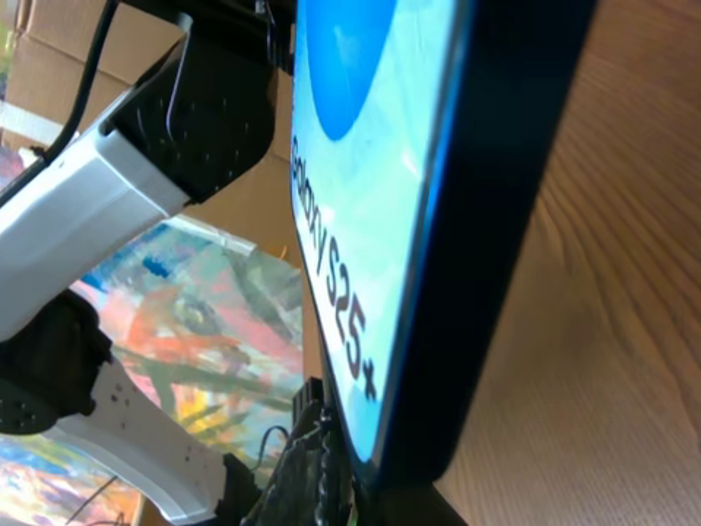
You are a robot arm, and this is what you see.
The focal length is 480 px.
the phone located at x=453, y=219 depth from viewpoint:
38 millimeters
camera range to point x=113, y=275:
1039 millimeters
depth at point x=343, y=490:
65 millimeters
